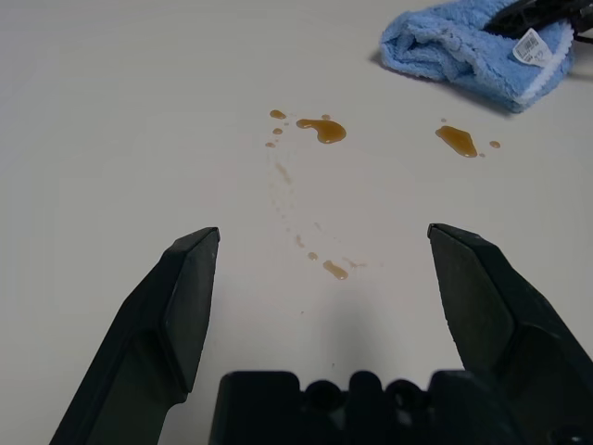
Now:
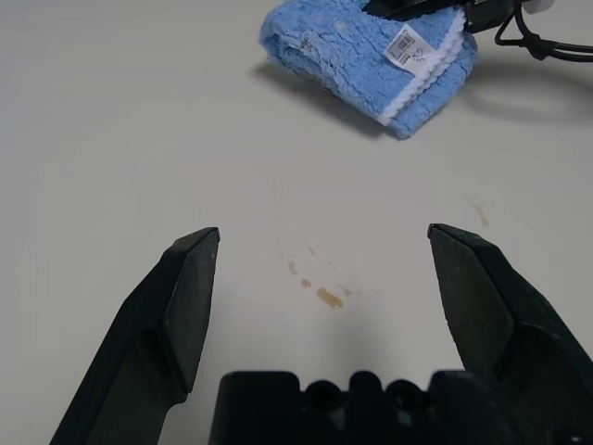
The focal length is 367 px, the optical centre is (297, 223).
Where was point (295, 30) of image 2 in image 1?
moved
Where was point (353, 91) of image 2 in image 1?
moved
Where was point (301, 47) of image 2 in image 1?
moved
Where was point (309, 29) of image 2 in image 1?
moved
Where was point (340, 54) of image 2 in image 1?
moved
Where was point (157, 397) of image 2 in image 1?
on the gripper
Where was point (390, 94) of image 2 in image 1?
moved
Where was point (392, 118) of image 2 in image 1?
moved
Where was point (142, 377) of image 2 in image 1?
on the gripper
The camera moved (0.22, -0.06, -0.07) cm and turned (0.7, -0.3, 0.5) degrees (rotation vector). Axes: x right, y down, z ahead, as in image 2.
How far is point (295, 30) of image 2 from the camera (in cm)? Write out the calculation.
In image 1: it moved, so can't triangulate
Depth ≈ 28.9 cm
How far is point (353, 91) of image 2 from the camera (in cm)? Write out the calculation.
In image 1: it moved, so can't triangulate
Depth ≈ 27.7 cm
